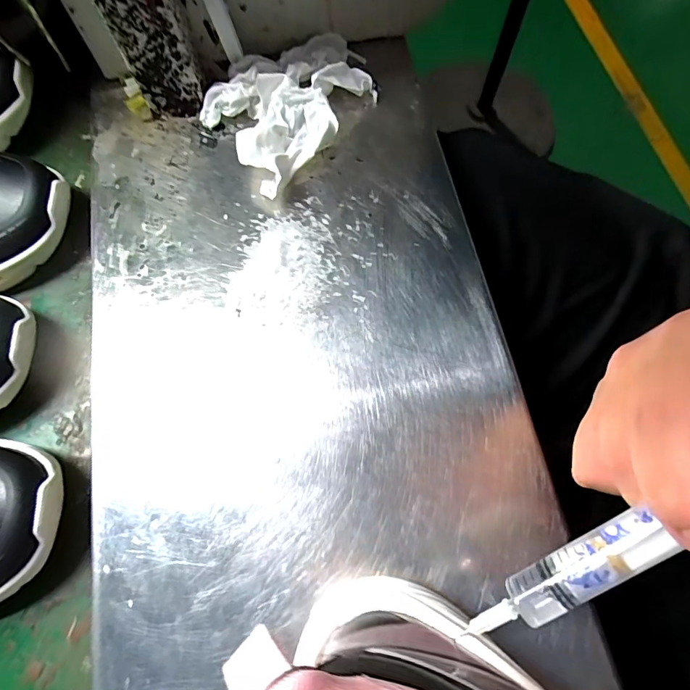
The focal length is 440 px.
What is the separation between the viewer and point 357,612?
0.17m

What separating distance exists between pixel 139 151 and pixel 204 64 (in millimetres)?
79

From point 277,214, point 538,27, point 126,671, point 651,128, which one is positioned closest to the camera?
point 126,671

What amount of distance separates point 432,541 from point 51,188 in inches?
12.22

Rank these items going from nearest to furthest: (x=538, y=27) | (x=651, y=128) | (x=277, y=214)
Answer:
(x=277, y=214), (x=538, y=27), (x=651, y=128)

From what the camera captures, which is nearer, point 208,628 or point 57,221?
point 208,628

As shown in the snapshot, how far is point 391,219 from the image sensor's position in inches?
10.82

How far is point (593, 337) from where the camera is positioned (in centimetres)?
34.0

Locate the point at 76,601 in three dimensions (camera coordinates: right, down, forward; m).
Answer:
(-0.146, 0.139, 0.237)

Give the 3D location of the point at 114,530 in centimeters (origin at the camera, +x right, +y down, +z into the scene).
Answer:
(-11.6, 9.4, 22.0)

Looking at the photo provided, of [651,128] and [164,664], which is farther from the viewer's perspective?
[651,128]

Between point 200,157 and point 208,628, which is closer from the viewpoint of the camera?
point 208,628

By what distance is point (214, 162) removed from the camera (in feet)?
0.96

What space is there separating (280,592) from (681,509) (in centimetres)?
17.1

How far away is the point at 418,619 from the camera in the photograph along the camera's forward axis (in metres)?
0.17

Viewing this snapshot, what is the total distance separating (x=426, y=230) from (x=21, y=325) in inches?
9.76

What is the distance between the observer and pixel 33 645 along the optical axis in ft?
0.76

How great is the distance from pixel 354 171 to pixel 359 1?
0.397ft

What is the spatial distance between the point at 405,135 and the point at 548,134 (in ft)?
3.55

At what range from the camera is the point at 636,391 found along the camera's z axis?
15.0 centimetres

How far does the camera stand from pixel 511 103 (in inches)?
41.72

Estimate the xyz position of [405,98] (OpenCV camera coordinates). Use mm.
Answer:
(42, -172, 305)

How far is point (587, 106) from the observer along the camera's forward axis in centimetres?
106.5
